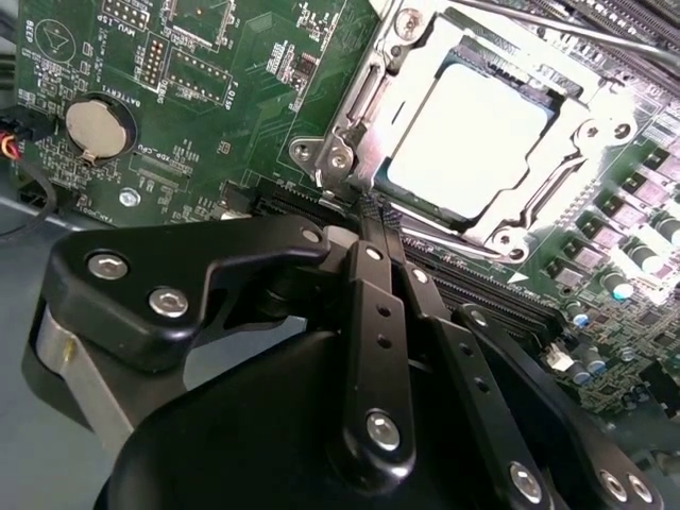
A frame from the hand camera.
[INFO] depth reading for point (595,313): 18.2 centimeters
[INFO] estimated depth of the cpu cover at pixel (546,197): 15.1 centimeters
[INFO] point (566,120)/point (478,437) closer to camera: point (478,437)
